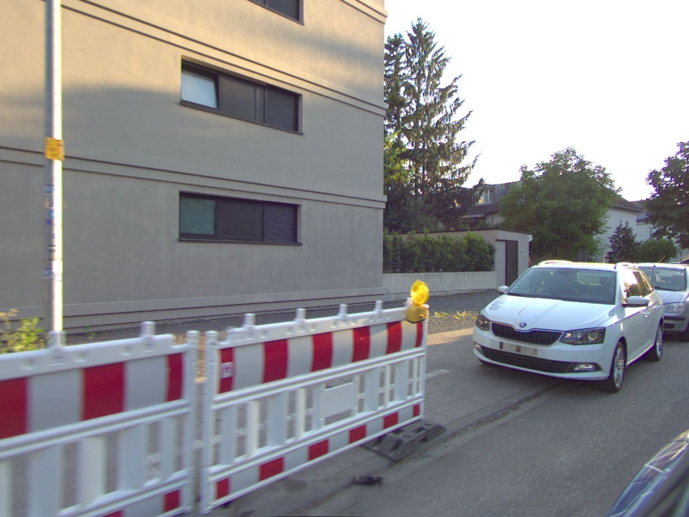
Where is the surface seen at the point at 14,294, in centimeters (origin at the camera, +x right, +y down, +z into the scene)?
(-574, 60, 707)

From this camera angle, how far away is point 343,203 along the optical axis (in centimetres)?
1254

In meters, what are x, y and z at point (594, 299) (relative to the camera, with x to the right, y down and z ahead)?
(3.15, 0.50, 5.64)

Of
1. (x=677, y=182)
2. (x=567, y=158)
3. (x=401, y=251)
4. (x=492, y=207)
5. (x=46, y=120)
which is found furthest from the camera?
(x=492, y=207)

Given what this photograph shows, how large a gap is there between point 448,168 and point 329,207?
29.3m

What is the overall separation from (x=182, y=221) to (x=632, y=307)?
832 centimetres

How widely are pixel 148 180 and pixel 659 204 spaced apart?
87.9ft

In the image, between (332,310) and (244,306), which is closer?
(244,306)

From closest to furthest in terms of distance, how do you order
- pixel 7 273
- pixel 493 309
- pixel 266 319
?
pixel 493 309 < pixel 7 273 < pixel 266 319

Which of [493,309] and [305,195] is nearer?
[493,309]

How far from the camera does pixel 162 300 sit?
28.7 ft

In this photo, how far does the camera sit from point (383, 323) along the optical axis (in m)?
9.50

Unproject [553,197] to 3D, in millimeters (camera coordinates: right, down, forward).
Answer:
(14487, -4055, 30789)

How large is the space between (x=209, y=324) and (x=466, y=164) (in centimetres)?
3060

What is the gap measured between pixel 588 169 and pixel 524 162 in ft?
13.7

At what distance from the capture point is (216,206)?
392 inches

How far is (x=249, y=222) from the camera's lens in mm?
10569

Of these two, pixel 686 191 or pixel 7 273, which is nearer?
pixel 7 273

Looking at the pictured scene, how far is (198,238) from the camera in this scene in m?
9.59

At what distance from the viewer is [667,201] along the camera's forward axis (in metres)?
24.3

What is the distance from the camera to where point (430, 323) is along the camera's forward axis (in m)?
9.82

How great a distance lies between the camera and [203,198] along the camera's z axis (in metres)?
9.75

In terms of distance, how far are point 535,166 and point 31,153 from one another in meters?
29.9
